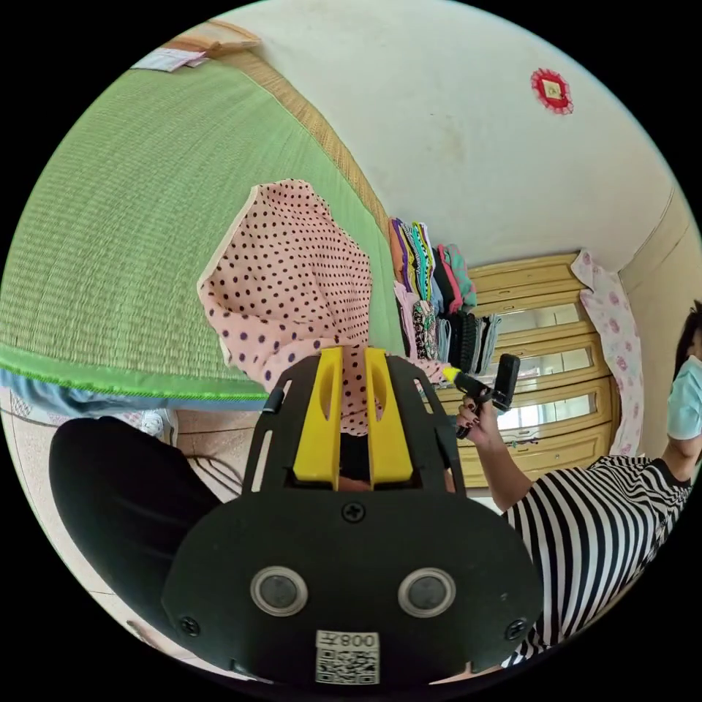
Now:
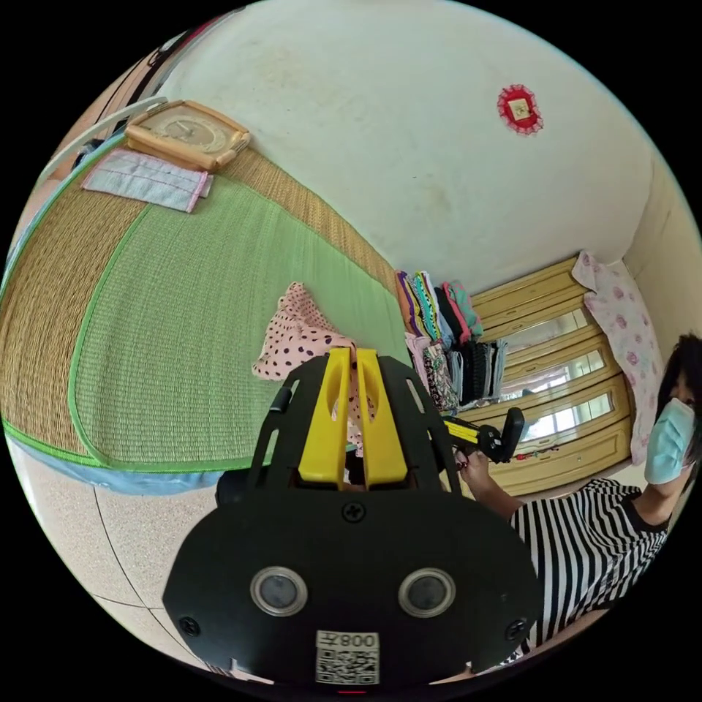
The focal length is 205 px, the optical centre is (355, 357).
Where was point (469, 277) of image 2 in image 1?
[466, 246]
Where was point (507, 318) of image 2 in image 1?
[500, 297]
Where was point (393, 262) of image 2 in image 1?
[389, 207]
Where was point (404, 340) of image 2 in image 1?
[392, 288]
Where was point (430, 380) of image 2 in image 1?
[419, 339]
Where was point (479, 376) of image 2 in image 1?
[467, 349]
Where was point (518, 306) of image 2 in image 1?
[513, 286]
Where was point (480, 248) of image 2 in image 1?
[485, 214]
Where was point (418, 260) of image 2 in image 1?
[417, 210]
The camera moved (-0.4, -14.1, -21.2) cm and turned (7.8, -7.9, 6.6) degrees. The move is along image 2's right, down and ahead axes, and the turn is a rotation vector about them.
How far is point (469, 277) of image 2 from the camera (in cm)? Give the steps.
In image 1: (466, 246)
Lens distortion: too large to triangulate
Estimated depth ≈ 170.2 cm
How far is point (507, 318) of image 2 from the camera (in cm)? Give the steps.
In image 1: (500, 297)
Lens distortion: too large to triangulate
Estimated depth ≈ 167.9 cm
